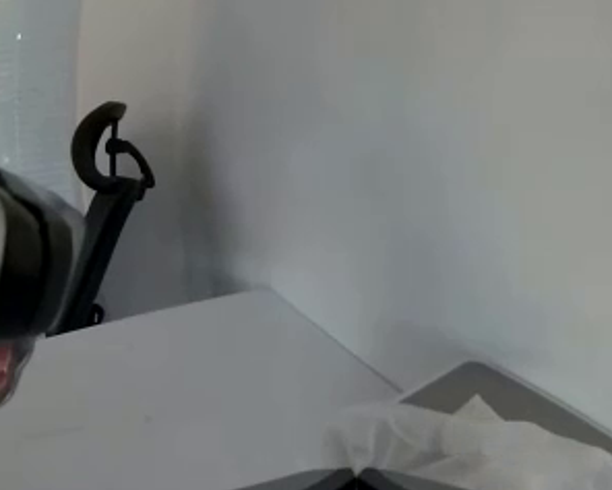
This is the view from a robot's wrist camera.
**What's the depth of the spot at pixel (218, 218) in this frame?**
roughly 64.3 cm

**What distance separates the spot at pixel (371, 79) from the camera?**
roughly 26.3 cm

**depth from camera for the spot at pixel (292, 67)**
roughly 36.6 cm

